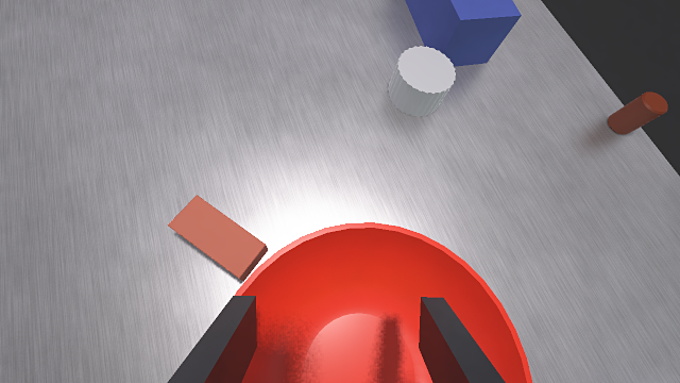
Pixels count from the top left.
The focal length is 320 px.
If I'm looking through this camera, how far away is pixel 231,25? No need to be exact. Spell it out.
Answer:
Twenty-seven centimetres
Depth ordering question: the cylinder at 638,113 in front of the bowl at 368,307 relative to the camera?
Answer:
No
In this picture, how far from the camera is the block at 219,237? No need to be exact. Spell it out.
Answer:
Nineteen centimetres
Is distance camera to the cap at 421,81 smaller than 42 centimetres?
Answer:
Yes
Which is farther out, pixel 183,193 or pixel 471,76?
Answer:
Pixel 471,76
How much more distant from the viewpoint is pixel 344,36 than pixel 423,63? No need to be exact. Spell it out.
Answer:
Four centimetres
